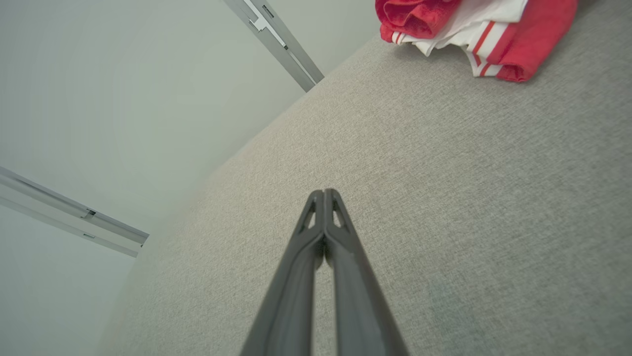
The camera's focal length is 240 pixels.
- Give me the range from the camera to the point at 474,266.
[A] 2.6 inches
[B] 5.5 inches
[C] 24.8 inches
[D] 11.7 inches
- B
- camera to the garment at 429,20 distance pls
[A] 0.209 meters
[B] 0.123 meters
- A
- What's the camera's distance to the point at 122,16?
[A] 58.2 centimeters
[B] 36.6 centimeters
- A
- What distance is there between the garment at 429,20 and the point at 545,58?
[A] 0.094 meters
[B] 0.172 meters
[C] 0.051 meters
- A
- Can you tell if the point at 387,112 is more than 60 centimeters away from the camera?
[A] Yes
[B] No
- B
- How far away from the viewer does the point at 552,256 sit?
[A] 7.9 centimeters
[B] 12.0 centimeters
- B
